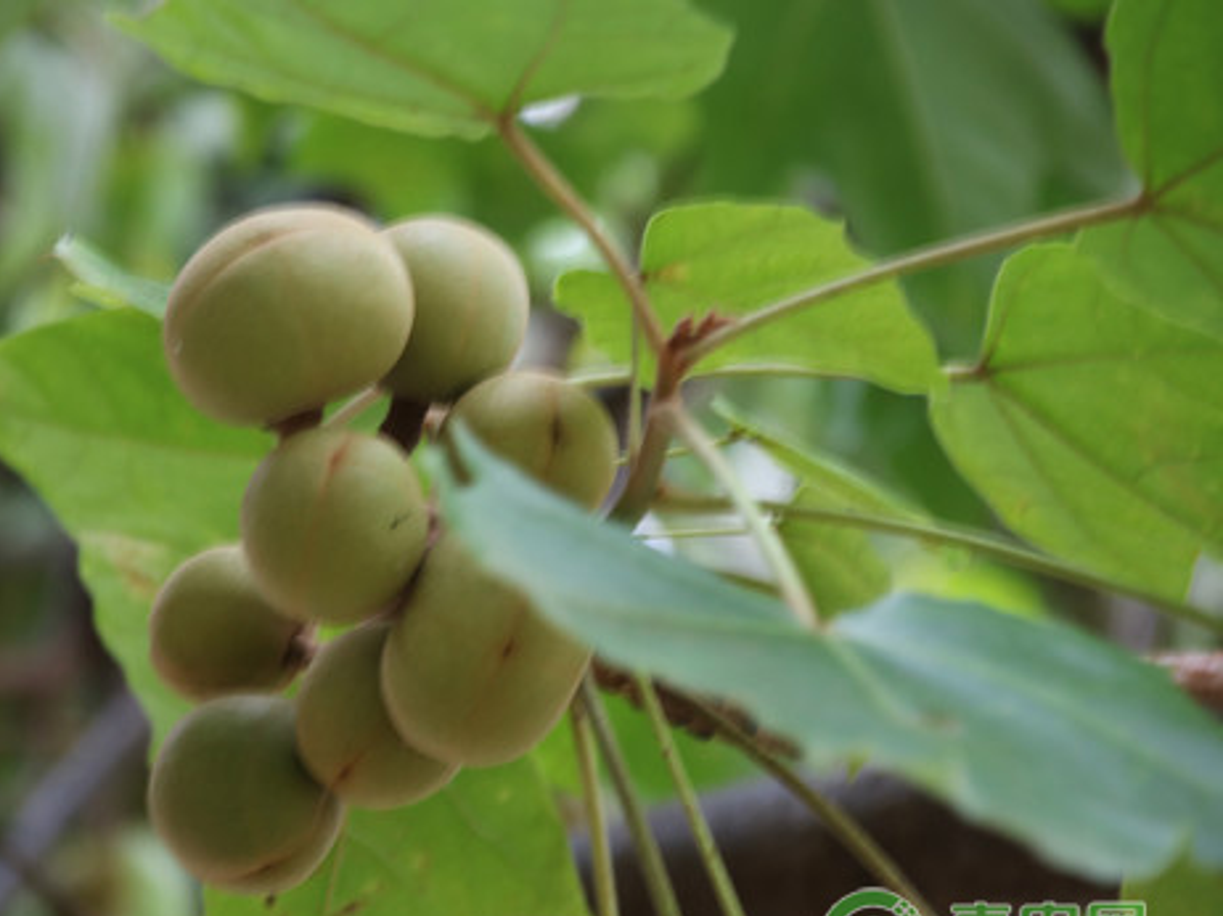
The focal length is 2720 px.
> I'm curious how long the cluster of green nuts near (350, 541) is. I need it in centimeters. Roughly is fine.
13 centimeters.
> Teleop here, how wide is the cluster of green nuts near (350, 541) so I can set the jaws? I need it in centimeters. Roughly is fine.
8 centimeters.
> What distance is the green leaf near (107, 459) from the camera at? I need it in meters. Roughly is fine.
0.64 meters.
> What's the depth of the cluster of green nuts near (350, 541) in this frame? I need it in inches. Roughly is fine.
20 inches.
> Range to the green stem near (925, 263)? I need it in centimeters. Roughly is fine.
55 centimeters.
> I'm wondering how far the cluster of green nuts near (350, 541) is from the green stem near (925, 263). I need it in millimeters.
131 millimeters.
